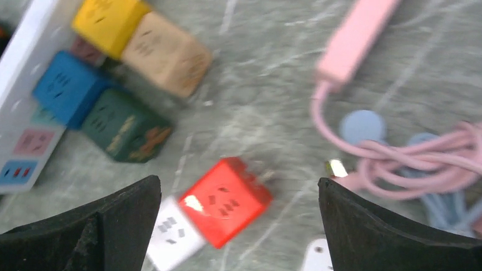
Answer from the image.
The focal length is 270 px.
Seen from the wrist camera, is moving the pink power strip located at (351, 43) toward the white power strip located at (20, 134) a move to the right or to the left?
Left.
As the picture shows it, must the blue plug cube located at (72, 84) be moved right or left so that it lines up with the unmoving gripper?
Right.
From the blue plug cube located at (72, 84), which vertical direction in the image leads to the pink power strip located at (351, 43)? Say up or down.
Up.
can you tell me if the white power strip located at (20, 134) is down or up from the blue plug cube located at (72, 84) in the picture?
Down.
